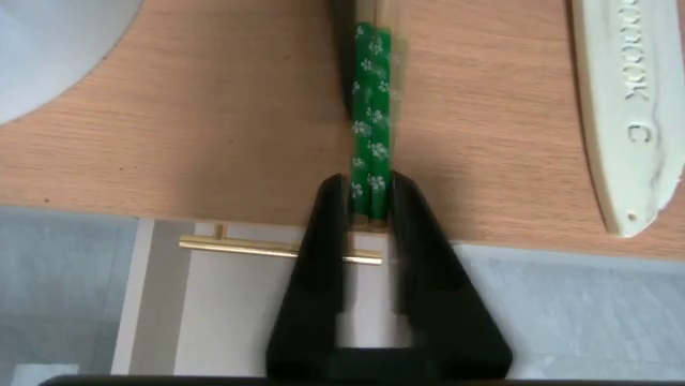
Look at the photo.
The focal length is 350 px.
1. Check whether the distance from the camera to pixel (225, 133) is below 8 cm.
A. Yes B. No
B.
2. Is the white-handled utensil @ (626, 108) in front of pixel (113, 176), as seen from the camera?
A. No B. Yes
A.
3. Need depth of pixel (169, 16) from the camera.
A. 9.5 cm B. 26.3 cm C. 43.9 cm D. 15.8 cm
D.
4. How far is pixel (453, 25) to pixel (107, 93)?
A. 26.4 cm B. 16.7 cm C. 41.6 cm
B.
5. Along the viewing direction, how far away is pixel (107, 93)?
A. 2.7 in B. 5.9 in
B.
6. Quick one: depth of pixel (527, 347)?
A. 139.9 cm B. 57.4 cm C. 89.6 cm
C.
